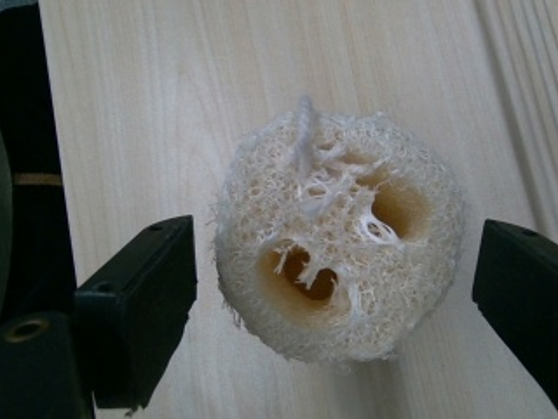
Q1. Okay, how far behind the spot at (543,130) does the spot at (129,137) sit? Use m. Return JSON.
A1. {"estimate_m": 0.032}

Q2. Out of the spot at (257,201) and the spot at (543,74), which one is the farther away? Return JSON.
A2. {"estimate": "spot at (543,74)"}

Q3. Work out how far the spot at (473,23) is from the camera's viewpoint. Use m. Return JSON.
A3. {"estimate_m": 0.164}

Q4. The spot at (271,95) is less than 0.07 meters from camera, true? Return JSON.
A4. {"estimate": false}

